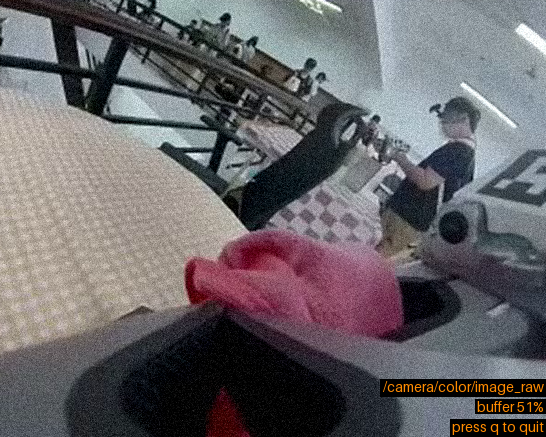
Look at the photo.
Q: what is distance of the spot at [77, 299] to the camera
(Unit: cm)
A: 29
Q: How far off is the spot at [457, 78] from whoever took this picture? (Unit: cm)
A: 549
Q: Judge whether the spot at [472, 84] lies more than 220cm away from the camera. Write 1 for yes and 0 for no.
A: 1
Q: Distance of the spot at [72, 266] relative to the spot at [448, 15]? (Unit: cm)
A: 586
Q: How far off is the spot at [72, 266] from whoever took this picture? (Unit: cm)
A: 31
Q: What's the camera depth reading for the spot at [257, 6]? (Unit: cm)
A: 553
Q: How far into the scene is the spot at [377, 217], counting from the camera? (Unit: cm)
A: 176
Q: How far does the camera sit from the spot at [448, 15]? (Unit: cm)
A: 365
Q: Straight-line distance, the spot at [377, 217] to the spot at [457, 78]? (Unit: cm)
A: 613
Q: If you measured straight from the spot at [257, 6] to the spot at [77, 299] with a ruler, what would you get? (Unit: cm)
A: 743
